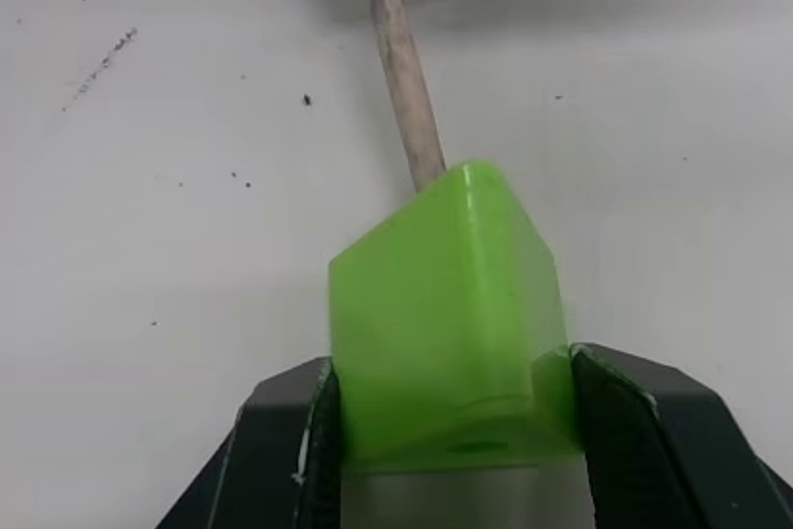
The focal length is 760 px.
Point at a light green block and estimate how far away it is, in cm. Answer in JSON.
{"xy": [447, 316], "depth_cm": 8.0}
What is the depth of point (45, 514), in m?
0.095
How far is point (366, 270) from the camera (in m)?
0.093
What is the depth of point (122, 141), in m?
0.116
